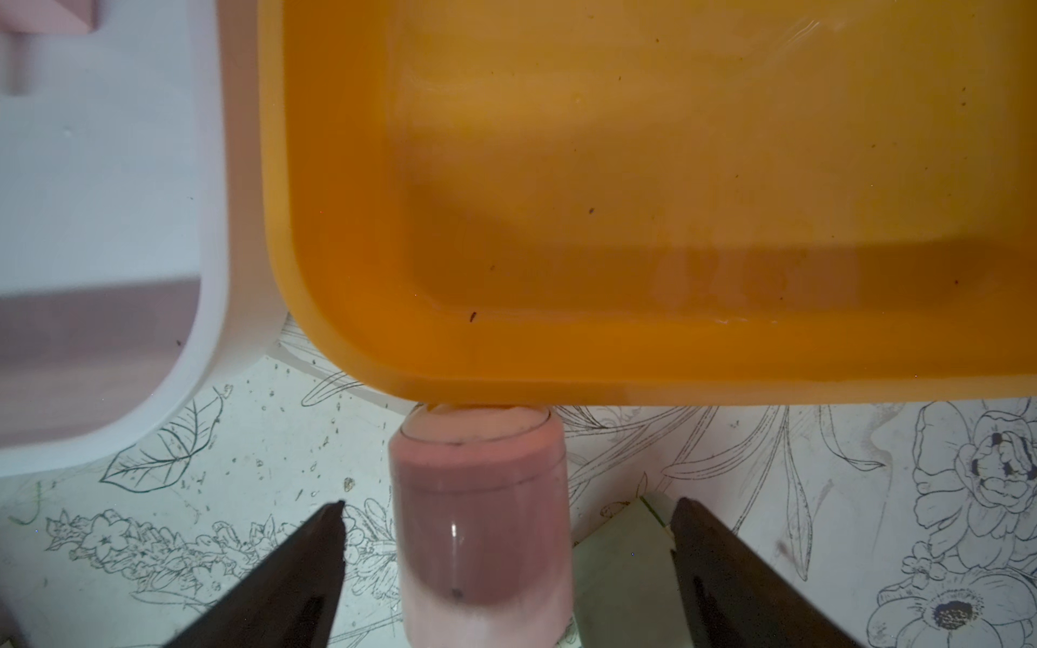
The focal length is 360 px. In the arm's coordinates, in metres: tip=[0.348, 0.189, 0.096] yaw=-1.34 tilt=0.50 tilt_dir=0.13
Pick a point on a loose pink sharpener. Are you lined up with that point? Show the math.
Loose pink sharpener: at (482, 532)
Spot straight below the gripper: (511, 522)
Error right in the image ≈ -0.008 m
Error up in the image ≈ -0.002 m
Image right, in the arm's axes = (cos(yaw), sin(yaw)) = (cos(-1.34), sin(-1.34)) = (0.229, -0.973)
Image up, in the arm's axes = (-sin(yaw), cos(yaw)) = (0.973, 0.229)
Move = error right × image right + error up × image up = -0.008 × (0.229, -0.973) + (-0.002) × (0.973, 0.229) = (-0.004, 0.007) m
Goal = tip + move = (0.348, 0.189) + (-0.004, 0.007) = (0.344, 0.196) m
Length of the move = √((-0.004)² + 0.007²) = 0.008 m
Lined up (within 0.02 m)? 0.008 < 0.02, so yes
